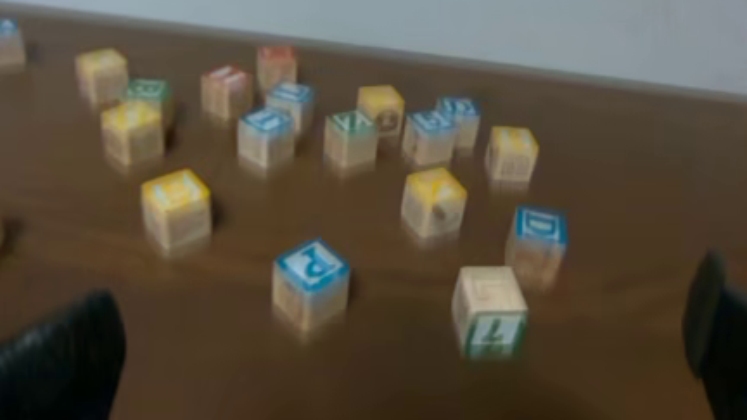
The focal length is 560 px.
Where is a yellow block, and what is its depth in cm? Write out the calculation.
Location: (433, 182)
Endpoints: (414, 191), (458, 182)
Size in pixels = sqrt((458 - 414)**2 + (191 - 182)**2) = 45 px
Actual size ~ 3.1 cm
Distance = focal length * actual size / size in pixels = 560 * 3.1 / 45 = 38.6 cm
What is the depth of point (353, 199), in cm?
38.9
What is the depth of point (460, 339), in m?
0.301
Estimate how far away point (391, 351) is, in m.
0.289
